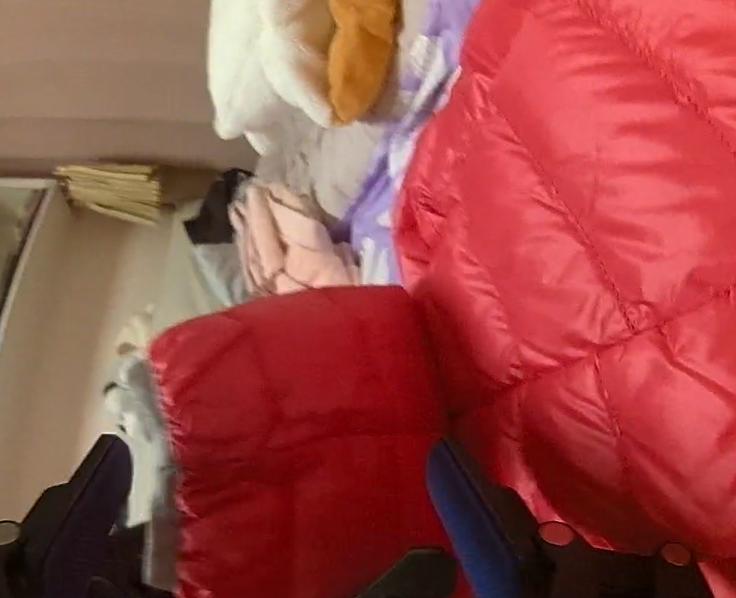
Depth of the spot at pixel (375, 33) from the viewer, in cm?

36.4 centimeters

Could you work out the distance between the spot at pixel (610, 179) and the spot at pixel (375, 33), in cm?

34.5 centimeters

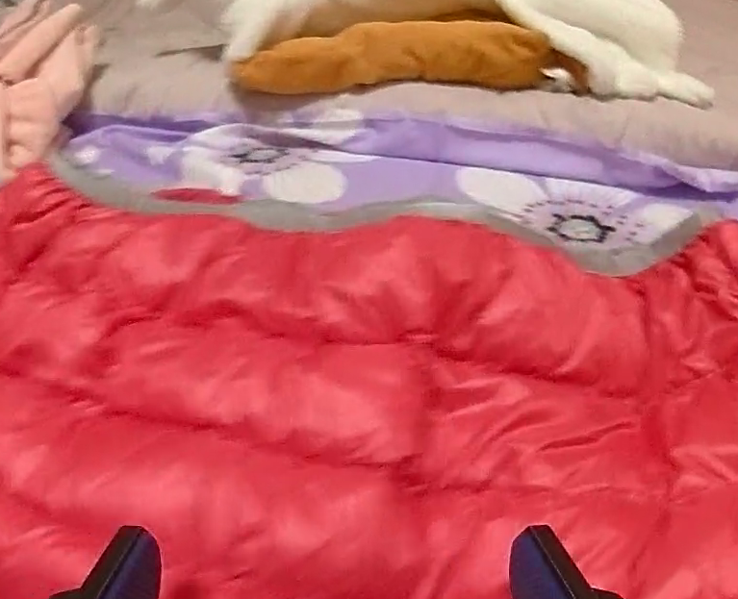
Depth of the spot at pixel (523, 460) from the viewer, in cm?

15.4 centimeters

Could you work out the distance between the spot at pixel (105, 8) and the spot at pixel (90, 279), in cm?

125.1 centimeters

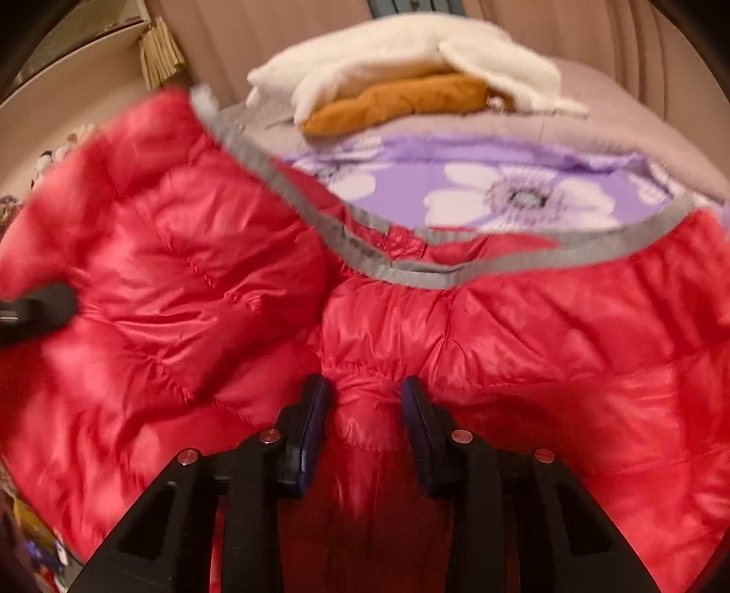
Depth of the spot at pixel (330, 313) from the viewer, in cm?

13.6 centimeters

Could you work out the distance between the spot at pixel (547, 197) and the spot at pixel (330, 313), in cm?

28.0 centimeters

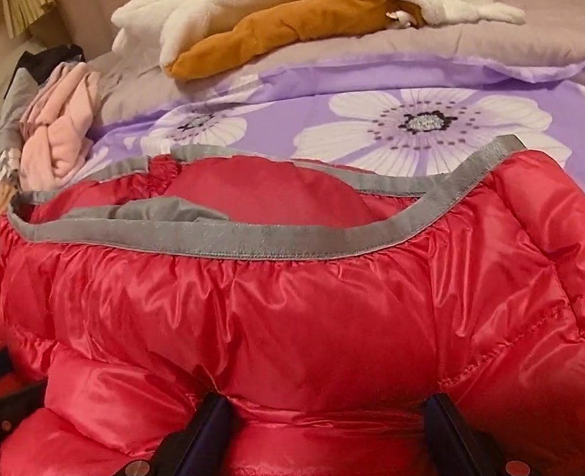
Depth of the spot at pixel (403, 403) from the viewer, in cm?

9.5 centimeters

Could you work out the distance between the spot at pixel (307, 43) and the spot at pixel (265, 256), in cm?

39.7 centimeters

